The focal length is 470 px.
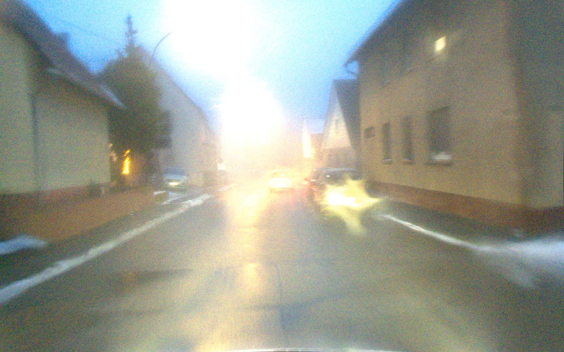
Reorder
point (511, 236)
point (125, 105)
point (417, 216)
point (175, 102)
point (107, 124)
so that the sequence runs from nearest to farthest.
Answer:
point (511, 236) < point (417, 216) < point (107, 124) < point (125, 105) < point (175, 102)

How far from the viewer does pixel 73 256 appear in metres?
8.70

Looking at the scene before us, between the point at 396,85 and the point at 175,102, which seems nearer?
the point at 396,85

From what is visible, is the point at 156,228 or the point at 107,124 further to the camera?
the point at 107,124

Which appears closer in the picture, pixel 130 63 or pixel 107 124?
pixel 107 124

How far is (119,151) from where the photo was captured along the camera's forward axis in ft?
64.9

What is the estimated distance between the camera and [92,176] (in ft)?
50.2

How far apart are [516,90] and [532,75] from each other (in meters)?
0.62

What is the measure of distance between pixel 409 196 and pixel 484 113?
6213mm

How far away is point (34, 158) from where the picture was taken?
10.3m

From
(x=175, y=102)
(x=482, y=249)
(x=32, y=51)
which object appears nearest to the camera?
(x=482, y=249)

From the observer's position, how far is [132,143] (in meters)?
19.6

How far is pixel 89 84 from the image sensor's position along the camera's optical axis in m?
12.8

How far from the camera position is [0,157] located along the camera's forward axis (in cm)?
1002

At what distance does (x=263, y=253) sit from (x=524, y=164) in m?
5.67

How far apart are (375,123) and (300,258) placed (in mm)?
14076

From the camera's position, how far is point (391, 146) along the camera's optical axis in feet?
64.6

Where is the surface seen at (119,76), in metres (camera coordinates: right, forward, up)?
(-6.91, 19.66, 3.82)

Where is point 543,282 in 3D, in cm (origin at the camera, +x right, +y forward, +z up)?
(351, 648, -143)

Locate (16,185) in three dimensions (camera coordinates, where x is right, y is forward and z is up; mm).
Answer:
(-5773, 10124, -250)

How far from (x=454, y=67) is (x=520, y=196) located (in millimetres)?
4337

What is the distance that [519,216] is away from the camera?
32.8 ft

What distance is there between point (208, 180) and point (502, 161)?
39867mm
